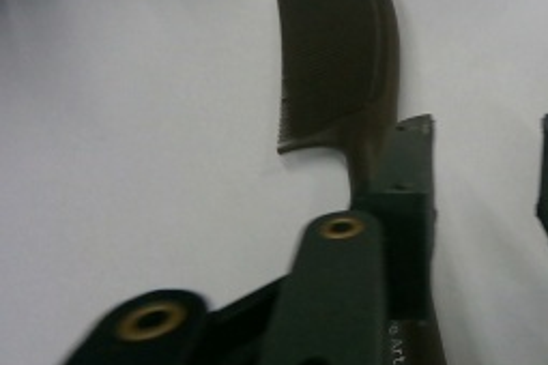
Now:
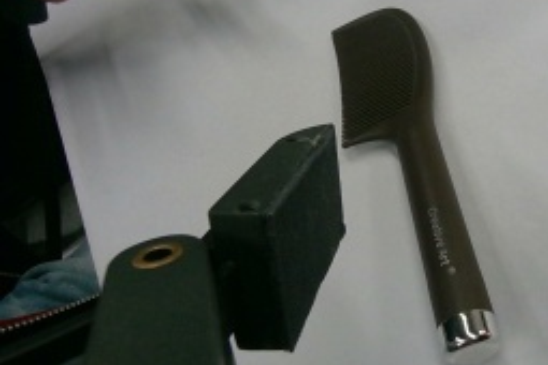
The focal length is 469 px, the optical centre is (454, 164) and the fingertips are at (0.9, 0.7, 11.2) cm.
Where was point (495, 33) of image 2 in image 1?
[482, 5]
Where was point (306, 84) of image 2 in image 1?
[241, 54]
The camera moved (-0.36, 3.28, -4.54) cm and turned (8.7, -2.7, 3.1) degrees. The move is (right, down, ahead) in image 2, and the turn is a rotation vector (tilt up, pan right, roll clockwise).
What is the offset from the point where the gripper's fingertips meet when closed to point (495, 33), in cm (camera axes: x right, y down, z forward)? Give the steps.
In image 1: (482, 5)
Lens distortion: small
Corrected for the turn = (482, 5) rotated by (-8.7, 2.7, -3.1) degrees = (496, 79)
Disparity in y = 79 - 33 = 46 px
Pixels from centre = 79 - 164 = -85 px
Depth = (focal length * move down - pixels from centre * move ahead) / disparity = (469 * 3.28 - (-85) * (-4.54)) / 46 = (1538.32 - 385.9) / 46 = 1152.42 / 46 = 25.1 cm
Right of the camera = (x - centre x) * depth / focal length = (495 - 454) * 25.1 / 469 = 2.2 cm
Down from the camera = (y - centre y) * depth / focal length = (33 - 164) * 25.1 / 469 = -7.0 cm
Offset = (right, down, depth) - fingertips = (2.2, -7.0, 25.1) - (0.9, 0.7, 11.2) = (1.3, -7.7, 13.9) cm
Between the fingers? no
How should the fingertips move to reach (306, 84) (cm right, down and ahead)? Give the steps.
In image 1: (241, 54)
Lens distortion: small
Corrected for the turn = (241, 54) rotated by (-8.7, 2.7, -3.1) degrees = (268, 139)
Disparity in y = 139 - 84 = 55 px
Pixels from centre = 139 - 164 = -25 px
Depth = (focal length * move down - pixels from centre * move ahead) / disparity = (469 * 3.28 - (-25) * (-4.54)) / 55 = (1538.32 - 113.5) / 55 = 1424.82 / 55 = 25.9 cm
Right of the camera = (x - centre x) * depth / focal length = (306 - 454) * 25.9 / 469 = -8.2 cm
Down from the camera = (y - centre y) * depth / focal length = (84 - 164) * 25.9 / 469 = -4.4 cm
Offset = (right, down, depth) - fingertips = (-8.2, -4.4, 25.9) - (0.9, 0.7, 11.2) = (-9.1, -5.1, 14.7) cm
Between the fingers? no
